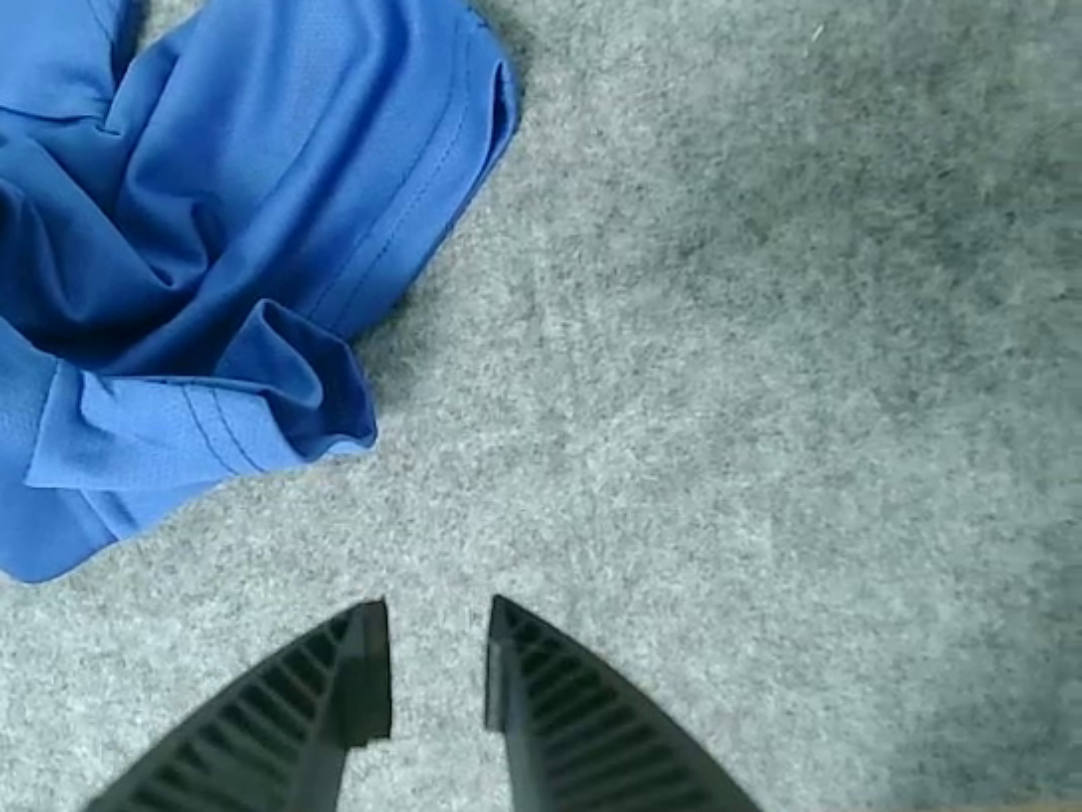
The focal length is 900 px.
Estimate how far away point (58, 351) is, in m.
0.248
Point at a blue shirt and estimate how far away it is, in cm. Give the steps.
Position in the image: (148, 249)
Edge pixels: (164, 36), (164, 516)
Span in pixels = 516 − 36 = 480 px
Physical span ≈ 13.9 cm
Distance = focal length × physical span ÷ span in pixels = 900 × 13.9 ÷ 480 = 26.1 cm
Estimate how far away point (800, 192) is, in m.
0.223
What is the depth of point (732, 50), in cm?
22.3
